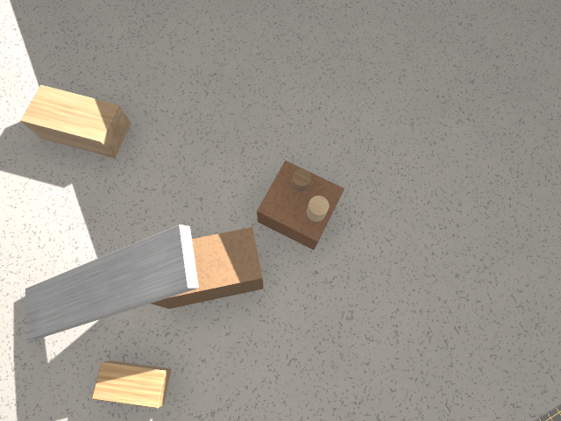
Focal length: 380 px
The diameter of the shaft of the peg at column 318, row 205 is 2 cm.
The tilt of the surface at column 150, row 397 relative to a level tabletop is 0°.
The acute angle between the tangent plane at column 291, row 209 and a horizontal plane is 0°.
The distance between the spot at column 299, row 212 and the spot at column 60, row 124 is 29 cm.
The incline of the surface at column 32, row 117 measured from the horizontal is 0°.
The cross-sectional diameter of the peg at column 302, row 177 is 2 cm.
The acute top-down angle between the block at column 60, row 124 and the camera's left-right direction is 15°.
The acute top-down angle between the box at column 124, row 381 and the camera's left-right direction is 7°.
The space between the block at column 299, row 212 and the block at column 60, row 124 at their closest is 19 cm.
